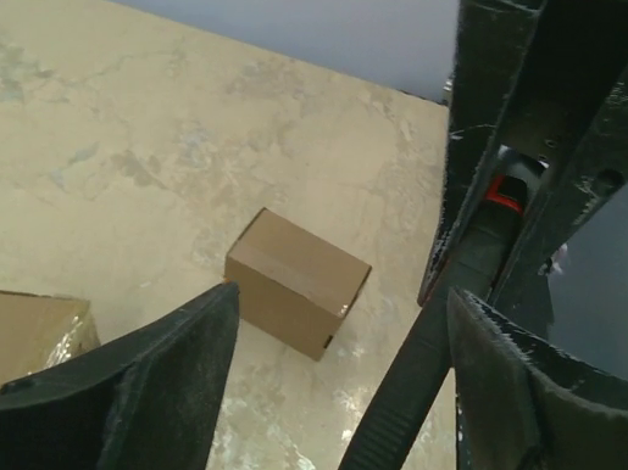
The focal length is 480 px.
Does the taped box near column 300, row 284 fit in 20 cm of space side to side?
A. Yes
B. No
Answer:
A.
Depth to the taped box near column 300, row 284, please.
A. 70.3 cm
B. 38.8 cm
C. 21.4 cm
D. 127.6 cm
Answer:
B.
